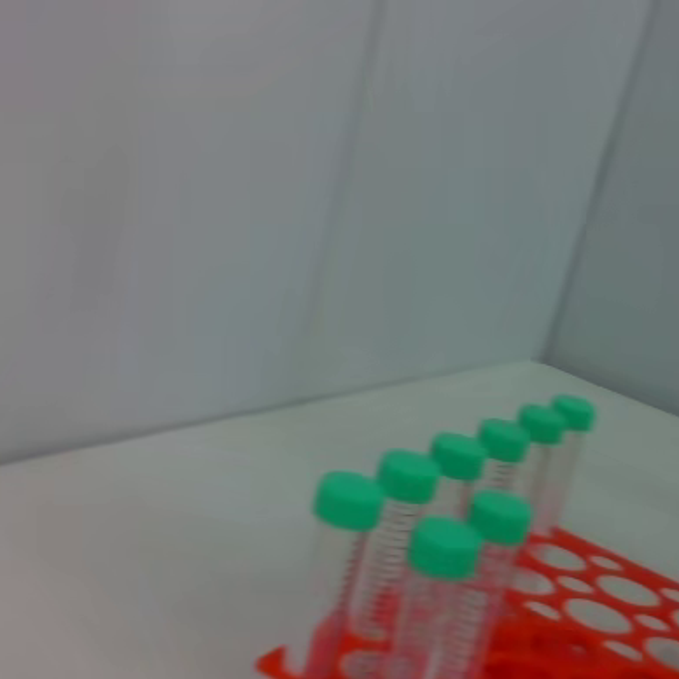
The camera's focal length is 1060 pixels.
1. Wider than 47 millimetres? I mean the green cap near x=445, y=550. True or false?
false
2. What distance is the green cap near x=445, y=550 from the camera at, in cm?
30.3
